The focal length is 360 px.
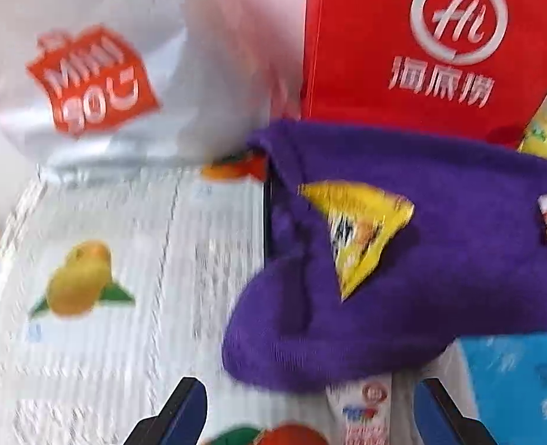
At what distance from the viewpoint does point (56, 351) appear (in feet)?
0.653

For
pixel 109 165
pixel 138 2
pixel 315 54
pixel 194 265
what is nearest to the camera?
pixel 138 2

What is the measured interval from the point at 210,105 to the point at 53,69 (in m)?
0.128

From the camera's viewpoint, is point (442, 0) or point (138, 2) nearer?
point (138, 2)

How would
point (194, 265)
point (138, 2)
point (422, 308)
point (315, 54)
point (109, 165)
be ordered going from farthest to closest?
point (109, 165) → point (315, 54) → point (194, 265) → point (422, 308) → point (138, 2)

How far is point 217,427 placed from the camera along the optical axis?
0.172 metres

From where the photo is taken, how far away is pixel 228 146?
0.309 metres

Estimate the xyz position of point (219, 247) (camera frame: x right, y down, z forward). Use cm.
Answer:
(-3.8, 1.7, 25.6)

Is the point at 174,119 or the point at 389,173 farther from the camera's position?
the point at 389,173

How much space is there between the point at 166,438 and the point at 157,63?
0.228 meters

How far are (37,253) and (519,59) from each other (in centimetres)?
43.8

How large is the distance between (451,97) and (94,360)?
0.346 m

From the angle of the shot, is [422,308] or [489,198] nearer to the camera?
[422,308]

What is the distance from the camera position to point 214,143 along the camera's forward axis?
30.0cm

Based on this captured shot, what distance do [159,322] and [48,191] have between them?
0.201m

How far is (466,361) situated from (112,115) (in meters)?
0.281

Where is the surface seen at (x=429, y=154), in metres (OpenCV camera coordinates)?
(0.143, -0.069, 0.316)

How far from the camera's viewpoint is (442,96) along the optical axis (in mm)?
285

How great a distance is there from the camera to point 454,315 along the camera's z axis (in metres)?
0.216

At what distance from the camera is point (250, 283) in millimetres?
194

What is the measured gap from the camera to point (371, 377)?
0.178 m

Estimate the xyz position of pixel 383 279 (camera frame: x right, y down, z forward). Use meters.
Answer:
(0.075, 0.038, 0.236)

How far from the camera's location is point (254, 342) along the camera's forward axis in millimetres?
176
